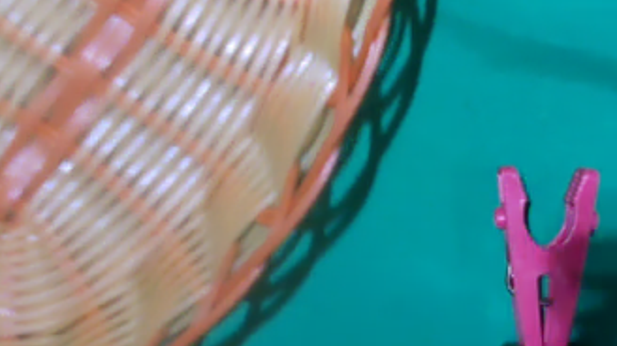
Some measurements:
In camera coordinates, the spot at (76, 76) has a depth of 23.7cm.
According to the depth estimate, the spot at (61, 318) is 23.8cm from the camera.
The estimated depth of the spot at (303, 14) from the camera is 21.4cm.
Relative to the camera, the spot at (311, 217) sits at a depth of 23.2cm.
